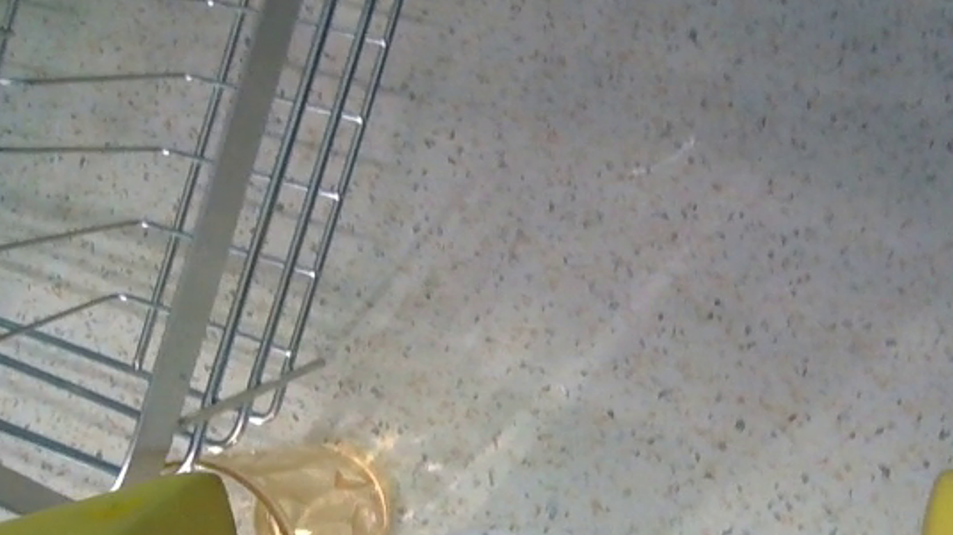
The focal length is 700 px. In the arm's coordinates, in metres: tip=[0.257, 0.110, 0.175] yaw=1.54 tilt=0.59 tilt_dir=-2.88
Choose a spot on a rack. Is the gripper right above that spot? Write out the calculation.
Rack: at (191, 47)
Going straight down, the gripper lands at: (660, 387)
Offset right in the image ≈ -0.203 m
Offset up in the image ≈ 0.147 m
Image right, in the arm's axes = (cos(yaw), sin(yaw)) = (cos(1.54), sin(1.54)) = (0.031, 1.000)
Image up, in the arm's axes = (-sin(yaw), cos(yaw)) = (-1.000, 0.031)
Move = offset right * image right + offset up * image up = -0.203 * (0.031, 1.000) + 0.147 * (-1.000, 0.031) = (-0.153, -0.198) m
New position = tip + move = (0.257, 0.110) + (-0.153, -0.198) = (0.104, -0.088) m
Length of the move = sqrt((-0.153)^2 + (-0.198)^2) = 0.250 m
Lined up (within 0.02 m)? 0.250 >= 0.02, so no
